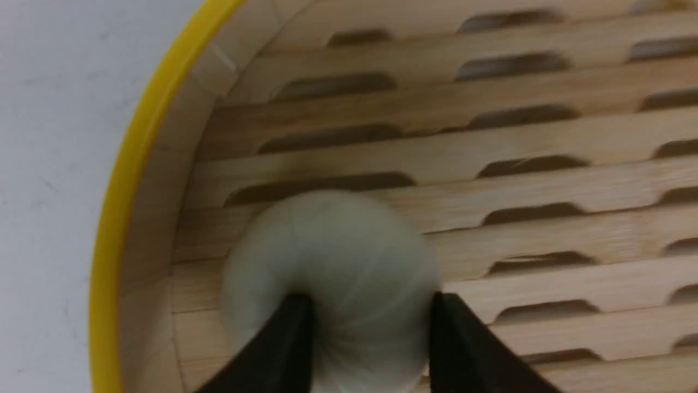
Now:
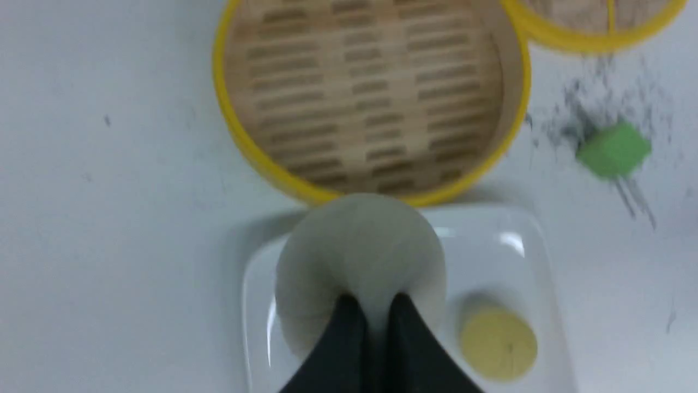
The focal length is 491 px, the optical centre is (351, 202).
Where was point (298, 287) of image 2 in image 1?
moved
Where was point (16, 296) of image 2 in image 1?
out of view
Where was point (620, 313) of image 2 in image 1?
out of view
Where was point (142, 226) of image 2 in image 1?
out of view
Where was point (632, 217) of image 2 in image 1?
out of view
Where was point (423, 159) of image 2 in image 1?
out of view
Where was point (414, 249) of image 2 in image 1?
moved
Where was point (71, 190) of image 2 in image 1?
out of view
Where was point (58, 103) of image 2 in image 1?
out of view
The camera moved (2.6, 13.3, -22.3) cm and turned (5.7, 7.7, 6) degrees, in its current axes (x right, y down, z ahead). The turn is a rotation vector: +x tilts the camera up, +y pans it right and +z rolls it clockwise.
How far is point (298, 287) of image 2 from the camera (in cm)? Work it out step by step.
Same point in image 1: it moved, so can't triangulate
Estimated depth ≈ 14.2 cm
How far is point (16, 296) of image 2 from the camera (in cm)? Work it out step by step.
Same point in image 1: out of view, so can't triangulate
Estimated depth ≈ 34.0 cm
